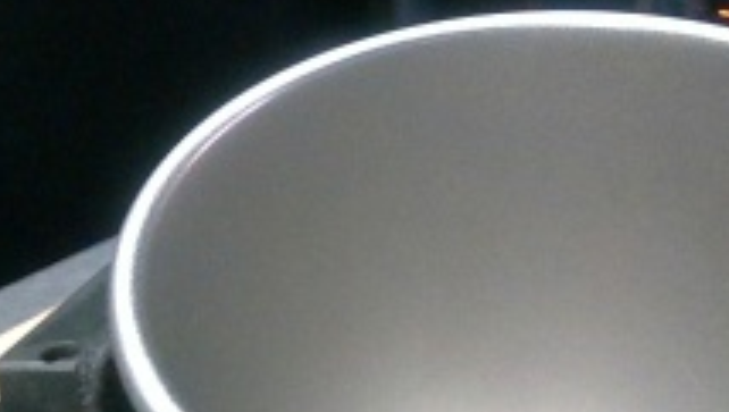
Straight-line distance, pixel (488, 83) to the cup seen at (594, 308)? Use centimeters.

4.7 centimeters

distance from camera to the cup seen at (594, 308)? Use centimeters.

13.0 centimeters

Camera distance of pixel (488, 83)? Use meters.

0.115 meters

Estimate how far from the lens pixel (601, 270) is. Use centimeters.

12.7 centimeters

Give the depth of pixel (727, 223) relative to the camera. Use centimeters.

10.6 centimeters

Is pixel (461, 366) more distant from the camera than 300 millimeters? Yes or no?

No

